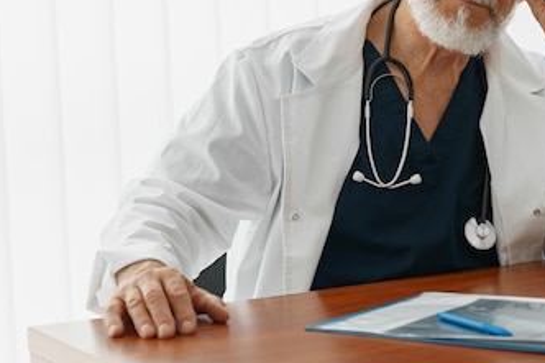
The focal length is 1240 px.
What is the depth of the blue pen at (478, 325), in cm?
132.8
